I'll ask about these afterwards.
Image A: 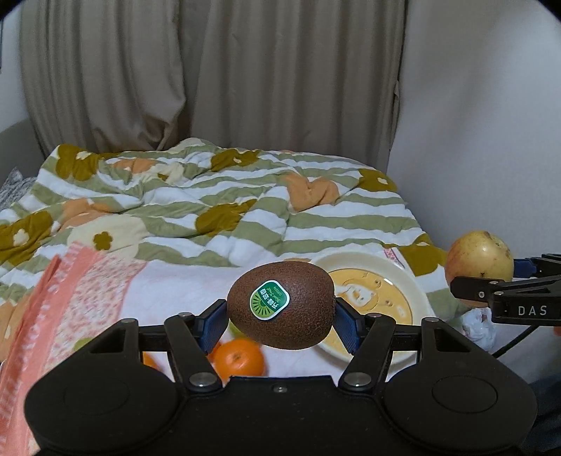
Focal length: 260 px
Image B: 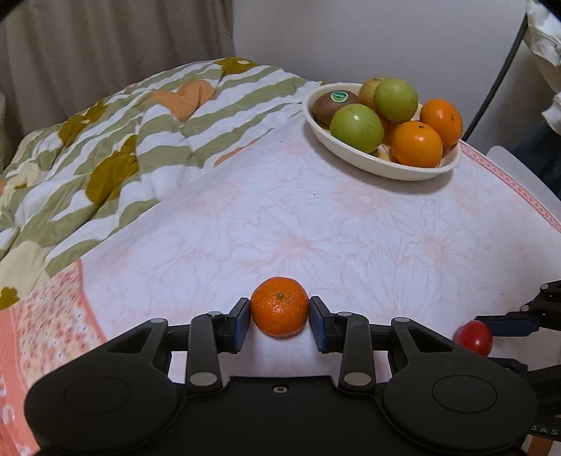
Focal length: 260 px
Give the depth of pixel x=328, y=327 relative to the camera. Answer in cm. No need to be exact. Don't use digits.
Eleven centimetres.

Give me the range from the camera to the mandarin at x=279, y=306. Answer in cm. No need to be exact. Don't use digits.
Fourteen centimetres.

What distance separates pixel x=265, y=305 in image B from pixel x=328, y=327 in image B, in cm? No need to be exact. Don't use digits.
Four centimetres.

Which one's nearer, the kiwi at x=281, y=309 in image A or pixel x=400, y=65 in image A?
The kiwi at x=281, y=309 in image A.

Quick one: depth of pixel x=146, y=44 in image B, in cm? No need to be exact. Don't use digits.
Eighty-four centimetres.

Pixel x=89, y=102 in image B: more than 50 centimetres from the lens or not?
Yep.

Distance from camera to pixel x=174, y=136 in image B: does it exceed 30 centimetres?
Yep.

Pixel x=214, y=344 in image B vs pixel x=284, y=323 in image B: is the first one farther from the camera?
Nope.

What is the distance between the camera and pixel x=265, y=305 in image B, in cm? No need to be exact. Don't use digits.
Fourteen centimetres.

